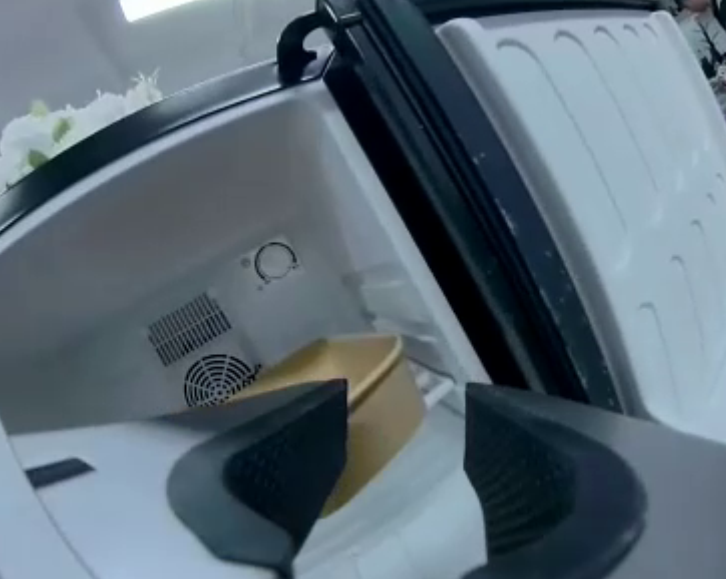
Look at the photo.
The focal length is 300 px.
**If I'm looking through this camera, how far away is the spot at [676, 277]? In cm, please.**
Around 15.5 cm

**Checking: how far is the spot at [293, 237] from my camera right now? In cm, please.**
Around 34.7 cm

**Depth of the spot at [610, 55] from the viewer? In cm, please.**
Around 13.9 cm

**Ranking the spot at [305, 19] and the spot at [249, 373] by distance from the camera, which comes out farther?**
The spot at [249, 373]

**Taking depth into account, what's the distance between the spot at [610, 55] and the spot at [676, 277]? In cm, please.**
Around 18.1 cm

**what is distance of the spot at [424, 345] to the camera
In cm, please.**
Around 20.4 cm

